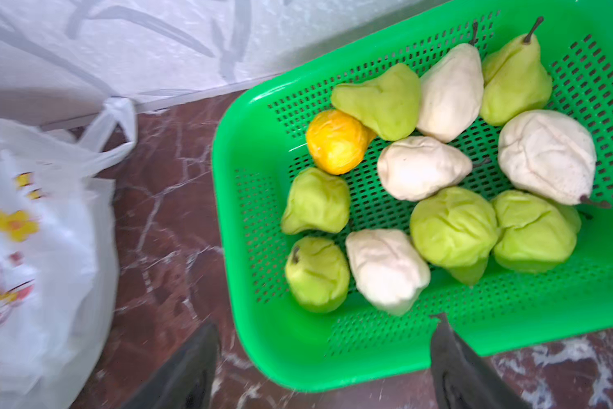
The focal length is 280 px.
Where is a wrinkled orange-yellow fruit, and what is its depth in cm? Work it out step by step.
Pixel: (340, 138)
Opposite edges: (309, 125), (363, 159)
Size in the image = sqrt((363 - 309)^2 + (159 - 125)^2) = 64 px
Actual size ≈ 6.7 cm
Depth = focal length * actual size / size in the image = 280 * 6.7 / 64 = 29.3 cm
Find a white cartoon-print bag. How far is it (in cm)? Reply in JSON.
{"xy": [25, 220], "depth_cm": 29.9}
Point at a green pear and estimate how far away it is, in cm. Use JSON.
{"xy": [518, 81], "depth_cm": 25.2}
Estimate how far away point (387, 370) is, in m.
0.209
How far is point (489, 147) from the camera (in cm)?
30.6
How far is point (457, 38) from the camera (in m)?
0.273
